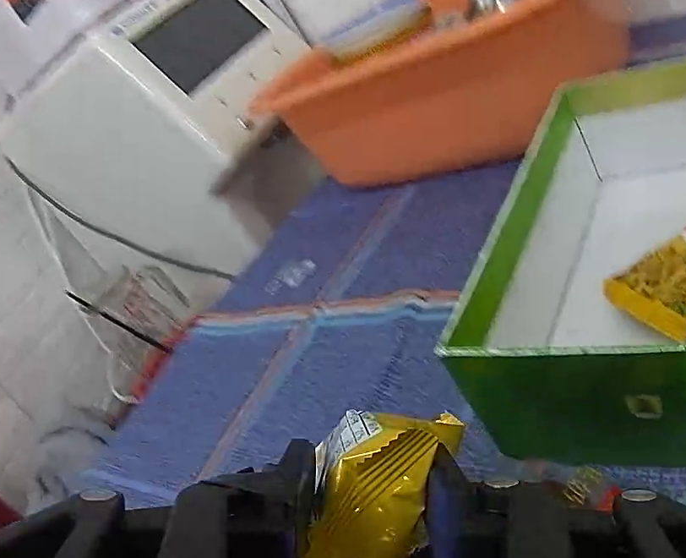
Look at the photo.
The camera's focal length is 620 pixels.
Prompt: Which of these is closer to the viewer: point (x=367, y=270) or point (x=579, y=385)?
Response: point (x=579, y=385)

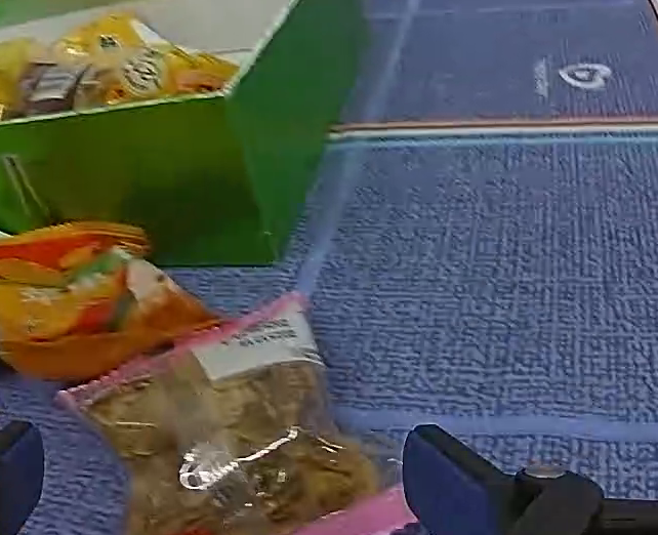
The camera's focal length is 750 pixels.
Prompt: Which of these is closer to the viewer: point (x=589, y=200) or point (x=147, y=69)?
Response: point (x=589, y=200)

